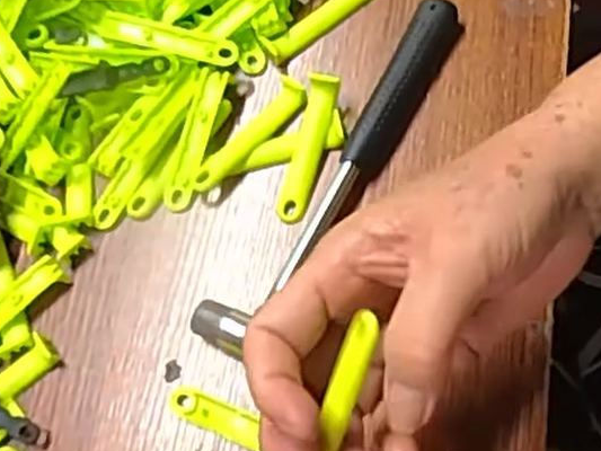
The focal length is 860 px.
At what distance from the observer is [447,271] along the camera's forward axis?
0.270 m

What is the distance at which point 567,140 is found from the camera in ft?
0.983

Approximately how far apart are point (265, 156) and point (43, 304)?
0.439ft

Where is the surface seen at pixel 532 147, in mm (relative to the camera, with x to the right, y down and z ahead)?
(82, -28, 297)

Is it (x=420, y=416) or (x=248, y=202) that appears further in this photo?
(x=248, y=202)

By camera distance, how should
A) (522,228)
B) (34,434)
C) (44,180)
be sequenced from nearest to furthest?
1. (522,228)
2. (34,434)
3. (44,180)

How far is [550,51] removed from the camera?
1.420ft

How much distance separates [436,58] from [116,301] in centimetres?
20.5

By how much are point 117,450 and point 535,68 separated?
0.276 meters

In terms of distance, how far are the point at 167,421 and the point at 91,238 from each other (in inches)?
4.24

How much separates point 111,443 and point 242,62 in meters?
0.207

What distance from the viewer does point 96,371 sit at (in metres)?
0.415

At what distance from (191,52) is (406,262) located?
0.214m

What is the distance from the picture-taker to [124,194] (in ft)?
1.456

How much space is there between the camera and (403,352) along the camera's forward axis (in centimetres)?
27.2

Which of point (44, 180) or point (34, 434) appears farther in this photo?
point (44, 180)

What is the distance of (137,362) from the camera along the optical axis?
1.351ft

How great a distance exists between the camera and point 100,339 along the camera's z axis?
420mm

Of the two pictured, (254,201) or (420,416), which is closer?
(420,416)

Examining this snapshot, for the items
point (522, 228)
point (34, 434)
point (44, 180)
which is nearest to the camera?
point (522, 228)

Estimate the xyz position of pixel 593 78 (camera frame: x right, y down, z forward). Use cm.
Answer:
(10.9, -5.5, 31.1)

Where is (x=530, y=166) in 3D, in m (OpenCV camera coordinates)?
(0.080, -0.020, 0.291)

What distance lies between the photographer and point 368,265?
0.971ft
